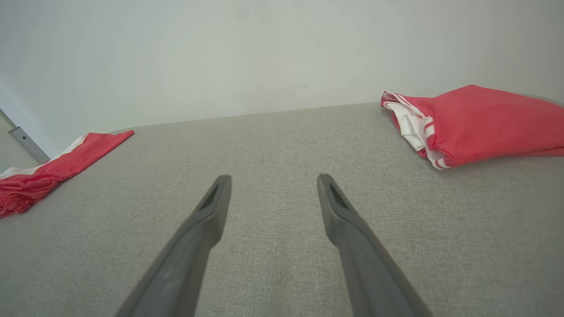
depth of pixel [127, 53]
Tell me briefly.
The distance from the camera to pixel [127, 53] is 60.2 centimeters.
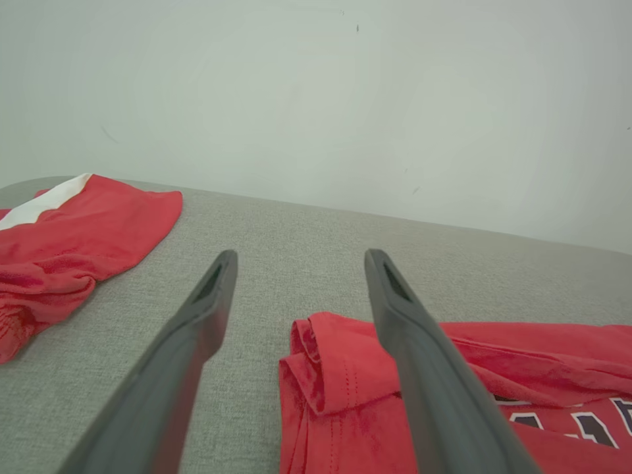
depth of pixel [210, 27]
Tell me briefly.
The distance from the camera to pixel [210, 27] is 46.0 centimeters.
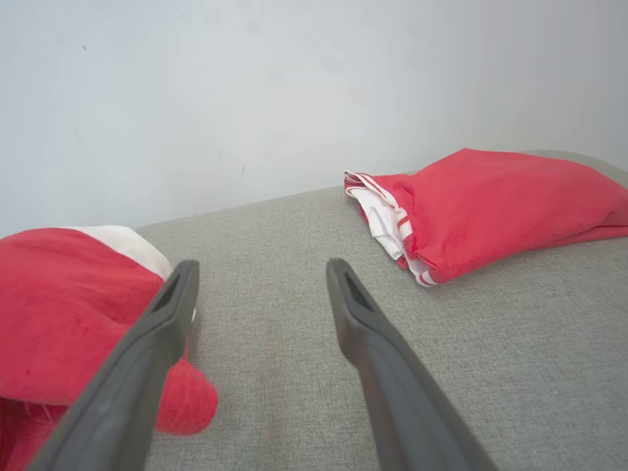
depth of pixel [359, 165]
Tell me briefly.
The distance from the camera to pixel [359, 165] is 55.8 centimeters.
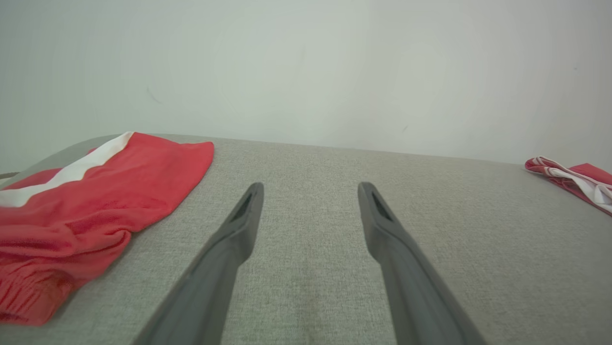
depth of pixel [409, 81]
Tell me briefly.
The distance from the camera to pixel [409, 81] is 49.9 centimeters.
